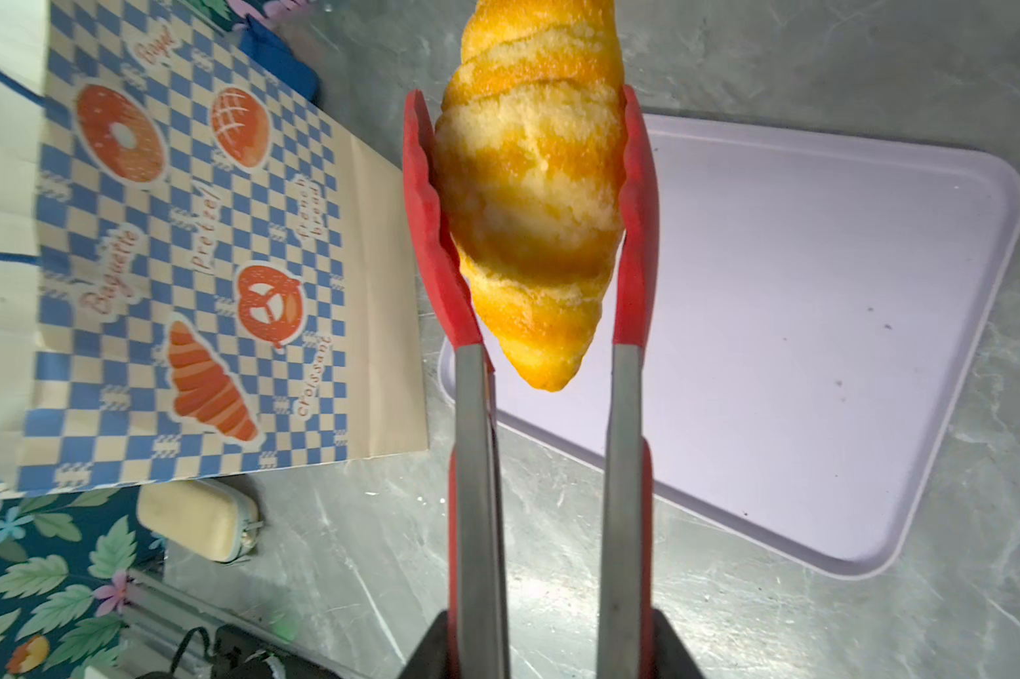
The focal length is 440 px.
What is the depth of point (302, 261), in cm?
33.9
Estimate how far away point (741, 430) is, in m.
0.32
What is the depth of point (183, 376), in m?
0.26
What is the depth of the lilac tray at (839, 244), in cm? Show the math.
Actual size ≈ 27.7 cm
Edge pixels: (791, 556), (839, 136)
Size in the image = √((839 - 791)² + (556 - 136)²) = 423 px
Depth = focal length · actual size / size in the image = 440 · 27.7 / 423 = 28.8 cm
